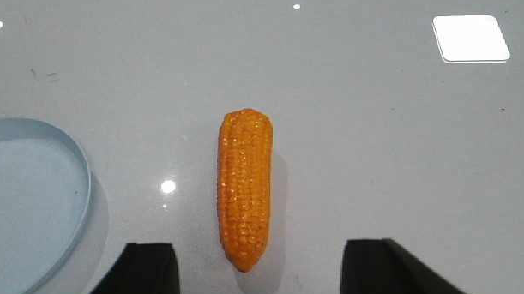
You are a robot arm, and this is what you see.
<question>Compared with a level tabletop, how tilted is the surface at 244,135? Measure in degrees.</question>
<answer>2 degrees.</answer>
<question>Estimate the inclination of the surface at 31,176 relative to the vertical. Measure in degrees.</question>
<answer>89 degrees.</answer>
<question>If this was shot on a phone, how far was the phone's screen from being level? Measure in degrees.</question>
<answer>35 degrees.</answer>
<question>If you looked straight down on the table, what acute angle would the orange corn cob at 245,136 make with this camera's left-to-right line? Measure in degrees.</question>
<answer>89 degrees.</answer>
